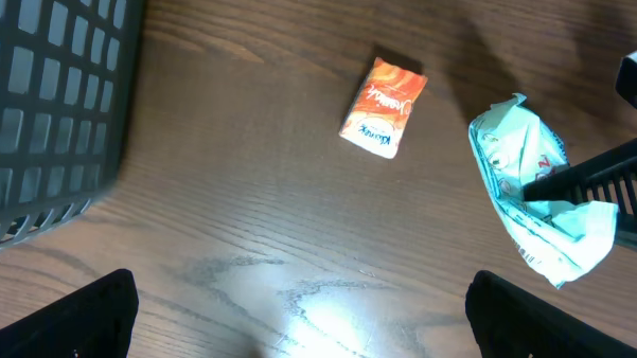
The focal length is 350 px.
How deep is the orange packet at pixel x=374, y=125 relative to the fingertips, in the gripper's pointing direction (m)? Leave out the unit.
0.204

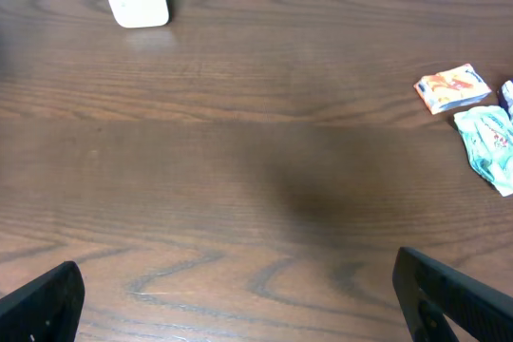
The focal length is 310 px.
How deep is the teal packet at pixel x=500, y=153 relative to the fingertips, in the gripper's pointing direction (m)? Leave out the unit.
0.263

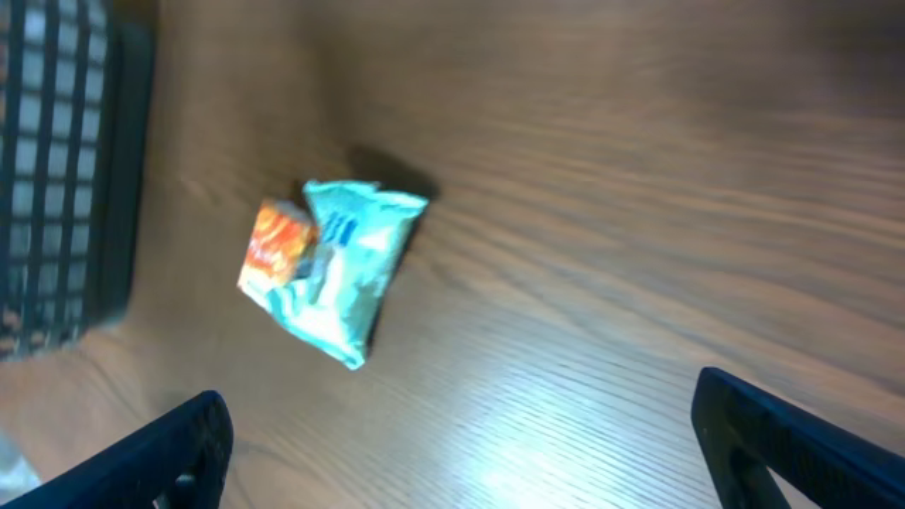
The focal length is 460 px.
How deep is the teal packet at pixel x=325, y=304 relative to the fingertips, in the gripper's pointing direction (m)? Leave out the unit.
0.175

